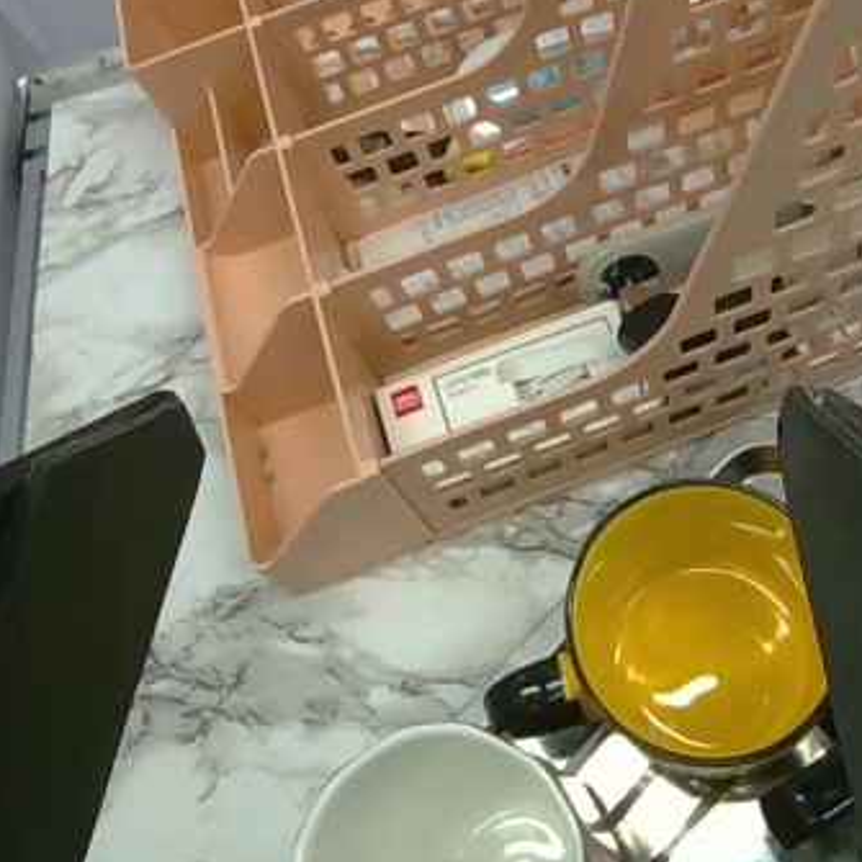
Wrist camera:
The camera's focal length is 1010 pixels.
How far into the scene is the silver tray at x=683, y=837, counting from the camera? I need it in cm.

36.1 centimetres.

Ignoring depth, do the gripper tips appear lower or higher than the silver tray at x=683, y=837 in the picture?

Higher.

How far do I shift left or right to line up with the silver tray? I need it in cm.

Right by 6.1 centimetres.

